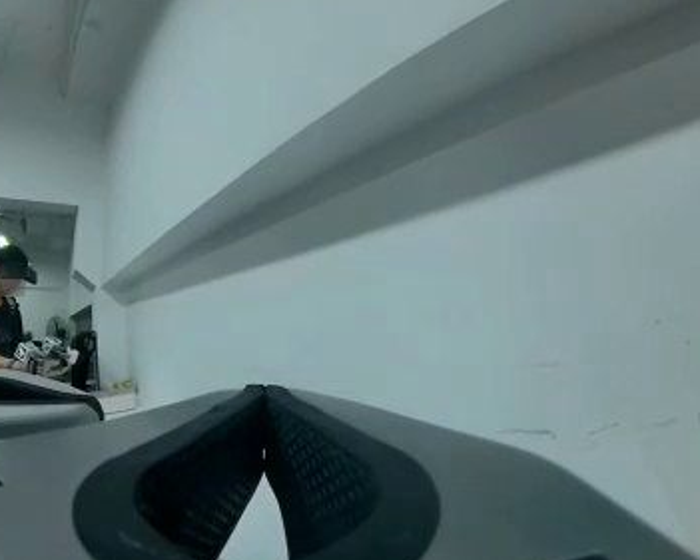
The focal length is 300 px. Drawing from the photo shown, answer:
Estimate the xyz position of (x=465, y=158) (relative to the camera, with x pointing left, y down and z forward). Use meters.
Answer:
(-0.195, -0.189, 0.472)

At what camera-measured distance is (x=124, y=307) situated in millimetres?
1726

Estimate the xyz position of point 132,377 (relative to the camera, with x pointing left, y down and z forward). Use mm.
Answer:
(1338, 684, 1584)

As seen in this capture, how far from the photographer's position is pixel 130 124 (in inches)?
49.54

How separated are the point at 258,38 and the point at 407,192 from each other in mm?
487

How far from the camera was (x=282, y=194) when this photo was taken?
723 mm

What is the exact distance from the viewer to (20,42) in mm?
923

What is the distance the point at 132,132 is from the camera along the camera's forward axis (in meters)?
1.222

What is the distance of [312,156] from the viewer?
56.1 cm

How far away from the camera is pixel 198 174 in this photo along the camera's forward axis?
2.264 ft

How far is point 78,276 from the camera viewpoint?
163.1cm

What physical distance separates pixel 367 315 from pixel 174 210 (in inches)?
25.88

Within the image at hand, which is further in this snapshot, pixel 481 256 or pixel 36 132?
pixel 36 132

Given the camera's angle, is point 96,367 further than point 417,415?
Yes

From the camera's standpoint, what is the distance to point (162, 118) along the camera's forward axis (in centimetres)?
91.2

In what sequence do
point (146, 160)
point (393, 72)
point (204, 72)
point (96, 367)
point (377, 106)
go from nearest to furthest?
point (393, 72), point (377, 106), point (204, 72), point (146, 160), point (96, 367)

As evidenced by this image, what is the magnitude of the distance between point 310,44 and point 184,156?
1.761ft

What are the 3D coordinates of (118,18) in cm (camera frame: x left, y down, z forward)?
(140.2, -170.2, 112.1)

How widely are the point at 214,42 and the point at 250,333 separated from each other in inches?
34.63

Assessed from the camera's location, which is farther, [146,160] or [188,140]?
[146,160]

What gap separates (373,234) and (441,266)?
5.70 inches

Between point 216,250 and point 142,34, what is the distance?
1793 mm

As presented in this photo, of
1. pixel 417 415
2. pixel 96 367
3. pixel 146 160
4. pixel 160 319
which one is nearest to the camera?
pixel 417 415
